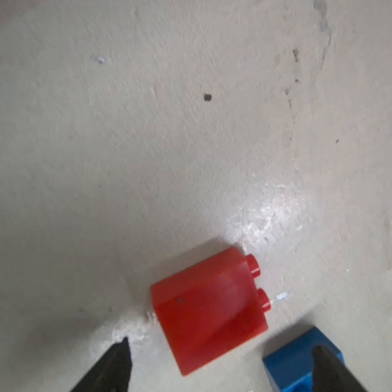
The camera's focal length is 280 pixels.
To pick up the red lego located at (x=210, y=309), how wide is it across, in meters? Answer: I'd say 0.04 m.
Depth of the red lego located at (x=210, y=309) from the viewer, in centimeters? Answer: Somewhere near 10 cm.
